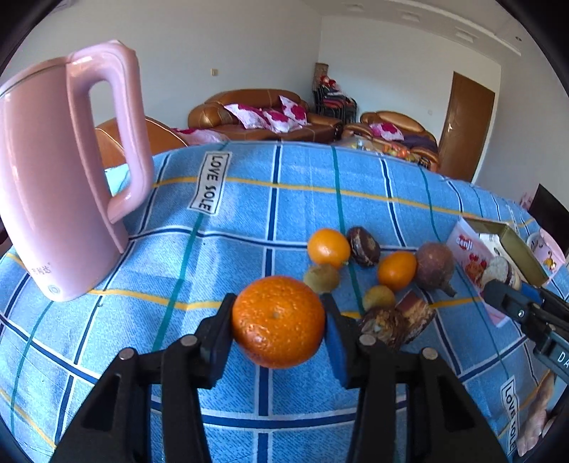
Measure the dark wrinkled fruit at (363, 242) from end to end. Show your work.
Real size ≈ 3.9 cm
Edges: (359, 226), (369, 267)
Size in the image = sqrt((369 - 359)^2 + (267 - 226)^2) = 42 px
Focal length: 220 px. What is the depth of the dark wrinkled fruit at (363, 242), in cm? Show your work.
Depth = focal length * real size / size in the image = 220 * 3.9 / 42 = 20.4 cm
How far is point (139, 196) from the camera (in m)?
0.164
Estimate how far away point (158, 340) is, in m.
0.124
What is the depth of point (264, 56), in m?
2.188
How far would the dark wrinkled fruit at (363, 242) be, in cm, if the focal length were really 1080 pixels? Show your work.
Depth = focal length * real size / size in the image = 1080 * 3.9 / 42 = 100.3 cm
